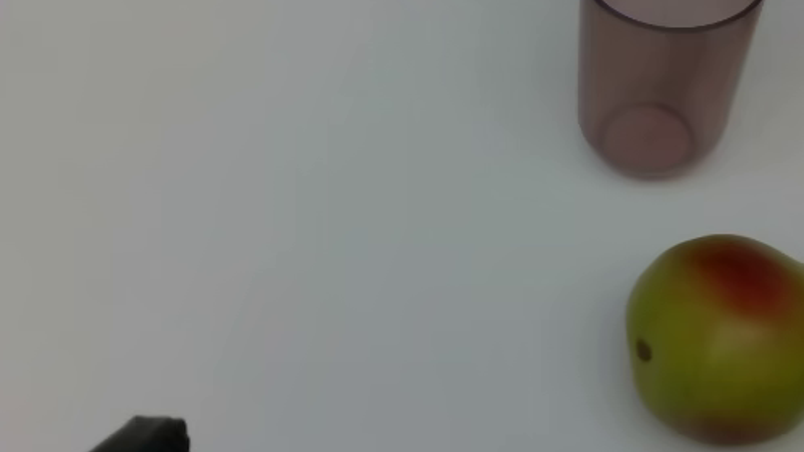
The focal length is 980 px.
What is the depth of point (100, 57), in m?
0.413
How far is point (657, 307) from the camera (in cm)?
28.9
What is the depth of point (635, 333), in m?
0.297
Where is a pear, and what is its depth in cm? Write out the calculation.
Location: (741, 331)
Edges: (718, 442), (789, 258)
Size in pixels = sqrt((789 - 718)**2 + (442 - 258)**2) = 197 px
Real size ~ 5.8 cm
Depth = focal length * real size / size in pixels = 980 * 5.8 / 197 = 28.9 cm
